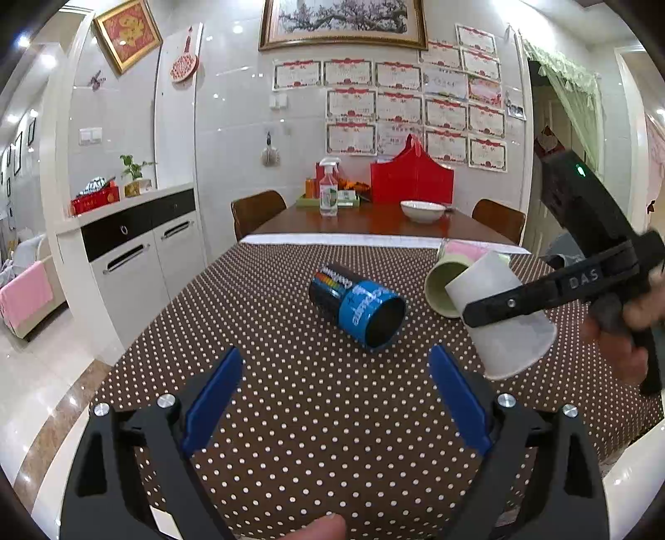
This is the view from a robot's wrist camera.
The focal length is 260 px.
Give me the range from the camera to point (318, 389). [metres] 0.225 metres
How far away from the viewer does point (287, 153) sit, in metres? 1.301 metres
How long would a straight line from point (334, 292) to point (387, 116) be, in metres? 1.289 metres
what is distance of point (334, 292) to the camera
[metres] 0.290 metres
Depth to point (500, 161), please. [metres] 1.197 metres
